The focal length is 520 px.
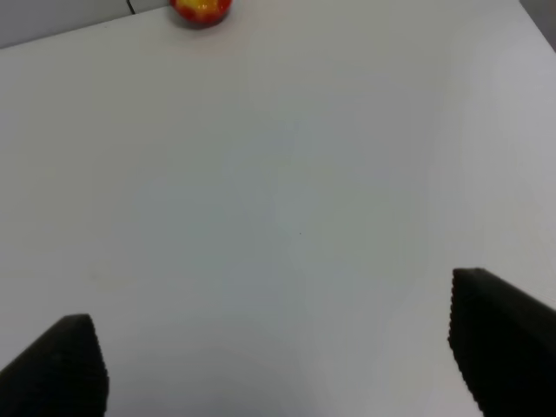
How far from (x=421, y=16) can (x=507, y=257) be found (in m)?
0.261

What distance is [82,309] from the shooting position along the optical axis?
1.210ft

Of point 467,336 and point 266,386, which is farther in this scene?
point 266,386

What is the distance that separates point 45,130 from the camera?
49.3cm

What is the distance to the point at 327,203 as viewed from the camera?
38.4 centimetres

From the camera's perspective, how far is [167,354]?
337 mm

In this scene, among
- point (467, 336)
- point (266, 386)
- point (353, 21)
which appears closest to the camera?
point (467, 336)

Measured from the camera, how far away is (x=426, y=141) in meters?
0.402

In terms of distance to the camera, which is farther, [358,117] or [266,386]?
[358,117]

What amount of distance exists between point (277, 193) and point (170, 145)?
0.375 feet

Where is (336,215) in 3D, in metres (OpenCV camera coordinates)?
(0.044, 0.002, 0.377)

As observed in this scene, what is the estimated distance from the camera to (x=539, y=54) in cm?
43.3

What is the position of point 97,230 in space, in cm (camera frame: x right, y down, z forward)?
(-13.9, 1.5, 40.9)

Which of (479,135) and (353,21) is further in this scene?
(353,21)

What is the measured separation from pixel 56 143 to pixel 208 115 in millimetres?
143

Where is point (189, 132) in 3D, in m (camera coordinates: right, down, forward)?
(-0.075, -0.069, 0.456)

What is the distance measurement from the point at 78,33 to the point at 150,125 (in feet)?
0.624

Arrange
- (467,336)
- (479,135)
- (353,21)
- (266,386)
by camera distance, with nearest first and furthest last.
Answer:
(467,336) < (266,386) < (479,135) < (353,21)

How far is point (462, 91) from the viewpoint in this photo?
16.73 inches

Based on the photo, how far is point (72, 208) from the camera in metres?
0.428

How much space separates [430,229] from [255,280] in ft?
0.405

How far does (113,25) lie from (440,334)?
561 millimetres

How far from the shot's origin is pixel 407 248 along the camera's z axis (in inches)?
13.81
